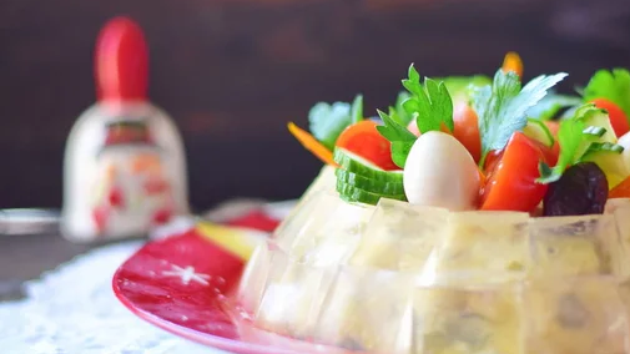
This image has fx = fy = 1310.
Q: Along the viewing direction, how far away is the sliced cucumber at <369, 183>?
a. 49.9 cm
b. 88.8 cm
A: a
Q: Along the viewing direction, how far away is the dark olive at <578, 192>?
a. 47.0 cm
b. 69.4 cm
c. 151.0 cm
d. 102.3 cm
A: a
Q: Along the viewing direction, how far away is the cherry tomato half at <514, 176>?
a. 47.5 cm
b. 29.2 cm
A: a
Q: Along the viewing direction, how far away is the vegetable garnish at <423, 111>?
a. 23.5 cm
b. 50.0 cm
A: b
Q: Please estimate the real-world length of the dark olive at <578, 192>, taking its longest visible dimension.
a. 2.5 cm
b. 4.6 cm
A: a
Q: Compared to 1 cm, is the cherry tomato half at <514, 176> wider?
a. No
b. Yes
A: b
